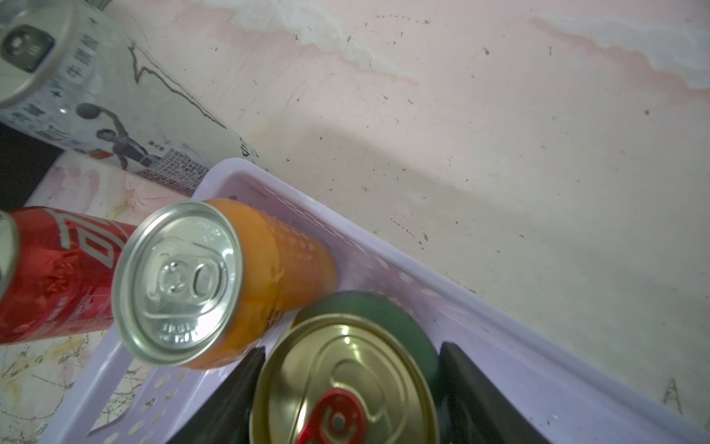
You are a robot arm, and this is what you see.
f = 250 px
Find the real distance, not the image one, between the orange can at (181, 281) and the surface at (303, 252). Give it in cm. Leave out the unit. Answer: 5.4
Could you estimate how far the orange can at (181, 281) is from the camera? Give it in cm. Leave out the unit. Answer: 9.1
Quick one: depth of the surface at (434, 122)? Give it in cm. Leave out the unit. Answer: 21.1
How far from the surface at (384, 171) is the surface at (534, 365)? Give it in cm. Leave out the unit. Answer: 16.1
